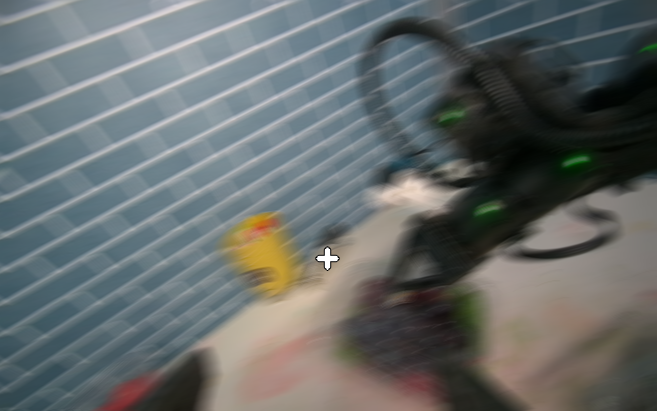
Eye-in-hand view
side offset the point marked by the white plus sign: 13 mm to the right
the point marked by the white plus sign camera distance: 504 mm
